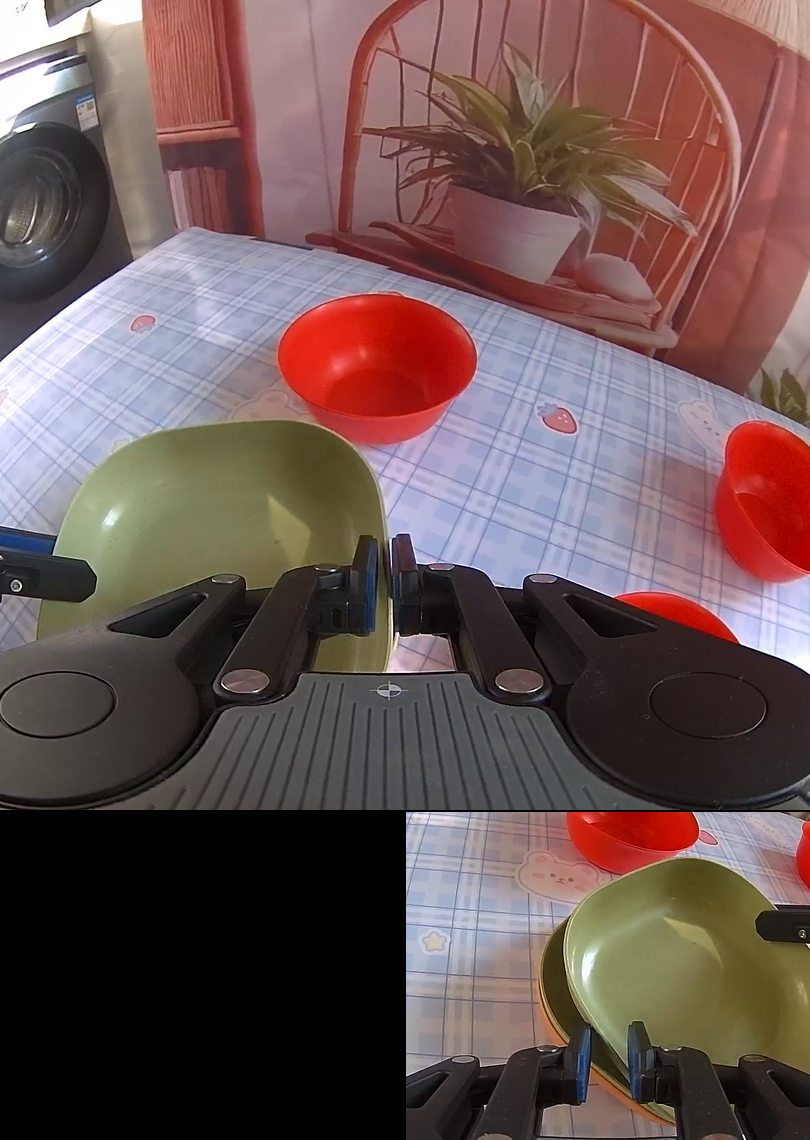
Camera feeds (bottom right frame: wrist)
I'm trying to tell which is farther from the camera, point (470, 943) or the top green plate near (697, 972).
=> point (470, 943)
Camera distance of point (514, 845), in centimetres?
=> 29.1
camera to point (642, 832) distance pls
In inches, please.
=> 13.4
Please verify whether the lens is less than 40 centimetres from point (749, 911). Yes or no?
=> Yes.
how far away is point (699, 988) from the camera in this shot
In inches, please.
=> 7.6
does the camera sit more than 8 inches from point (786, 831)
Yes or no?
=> Yes.
